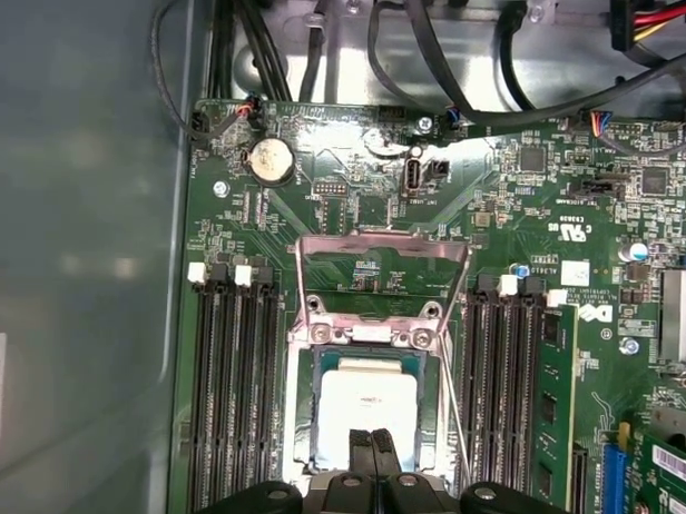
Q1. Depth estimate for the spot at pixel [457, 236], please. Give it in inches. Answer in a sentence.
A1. Looking through the camera, the spot at pixel [457, 236] is about 8.1 in away.

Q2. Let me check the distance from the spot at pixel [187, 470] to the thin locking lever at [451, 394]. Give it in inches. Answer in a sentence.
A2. The spot at pixel [187, 470] and the thin locking lever at [451, 394] sit about 5.0 in from each other.

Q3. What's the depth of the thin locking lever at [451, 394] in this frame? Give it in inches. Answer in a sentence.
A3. From the lens, the thin locking lever at [451, 394] is about 7.9 in away.

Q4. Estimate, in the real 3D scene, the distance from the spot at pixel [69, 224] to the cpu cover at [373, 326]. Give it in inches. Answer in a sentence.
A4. Taking depth into account, the spot at pixel [69, 224] and the cpu cover at [373, 326] are 4.9 in apart.

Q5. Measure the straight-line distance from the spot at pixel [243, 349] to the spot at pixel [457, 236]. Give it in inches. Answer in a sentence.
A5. As the crow flies, the spot at pixel [243, 349] to the spot at pixel [457, 236] is 4.4 in.

